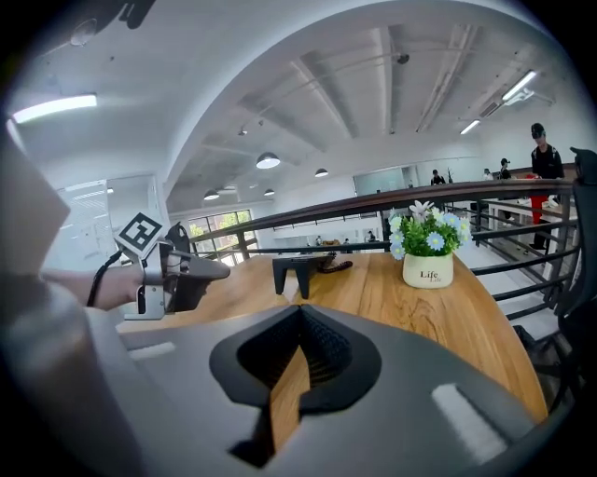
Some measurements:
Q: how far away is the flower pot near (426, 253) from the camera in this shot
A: 25.4cm
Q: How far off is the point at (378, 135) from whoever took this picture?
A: 351.0cm
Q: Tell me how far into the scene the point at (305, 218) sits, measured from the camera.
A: 74.9cm
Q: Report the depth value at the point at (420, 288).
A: 27.4cm
